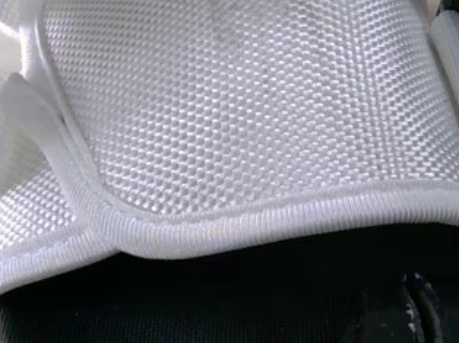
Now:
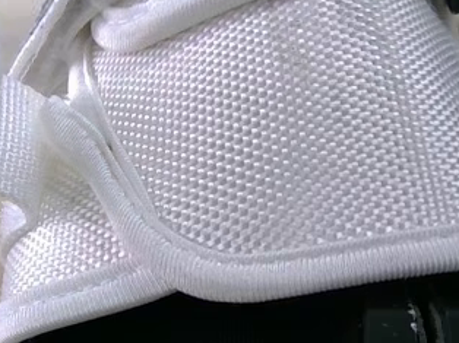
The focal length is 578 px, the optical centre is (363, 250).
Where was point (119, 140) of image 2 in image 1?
[70, 113]
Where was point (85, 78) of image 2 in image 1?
[39, 56]
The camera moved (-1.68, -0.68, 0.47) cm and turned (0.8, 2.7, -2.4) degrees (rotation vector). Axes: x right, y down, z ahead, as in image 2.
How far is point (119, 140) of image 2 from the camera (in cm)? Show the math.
Same point in image 1: (70, 113)
Lens distortion: small
Without the rotation = (70, 113) rotated by (-0.8, -2.7, 2.4) degrees = (42, 105)
Disparity in x = 42 - 119 = -77 px
Pixels from centre = 42 - 363 = -321 px
Depth = (focal length * move right - pixels from centre * move ahead) / disparity = (578 * (-1.68) - (-321) * 0.47) / (-77) = (-971.04 - (-150.87)) / (-77) = -820.17 / (-77) = 10.7 cm
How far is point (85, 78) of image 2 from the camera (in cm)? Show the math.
Same point in image 1: (39, 56)
Lens distortion: too large to triangulate
Depth ~ 10.6 cm
